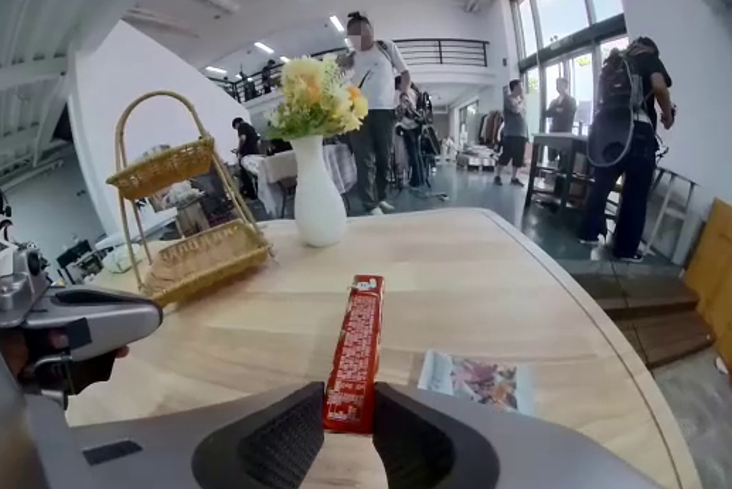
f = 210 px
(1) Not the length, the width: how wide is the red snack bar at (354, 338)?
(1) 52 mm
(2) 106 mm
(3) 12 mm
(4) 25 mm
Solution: 4
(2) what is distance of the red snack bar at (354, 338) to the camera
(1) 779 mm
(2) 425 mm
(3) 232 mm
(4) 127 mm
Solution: 4
